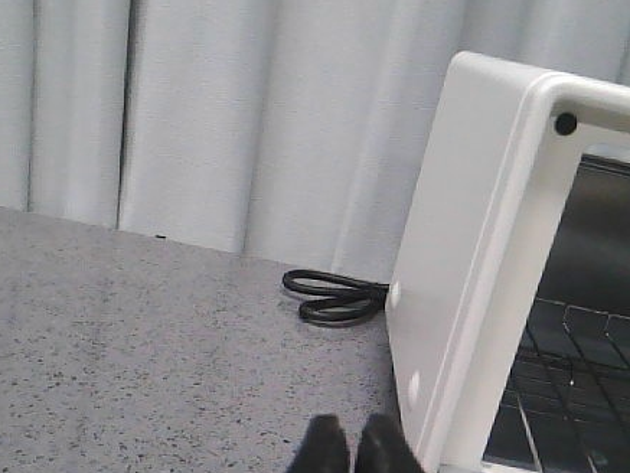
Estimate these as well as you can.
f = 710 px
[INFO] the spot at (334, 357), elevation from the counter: 0.0 centimeters.
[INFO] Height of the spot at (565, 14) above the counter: 24.5 centimeters.
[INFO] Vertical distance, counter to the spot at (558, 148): 18.1 centimeters.
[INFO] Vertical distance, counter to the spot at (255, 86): 13.9 centimeters.
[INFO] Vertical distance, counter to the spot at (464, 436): 5.7 centimeters.
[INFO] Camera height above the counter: 20.9 centimeters.
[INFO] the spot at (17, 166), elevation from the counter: 3.7 centimeters.
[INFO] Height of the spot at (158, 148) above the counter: 7.6 centimeters.
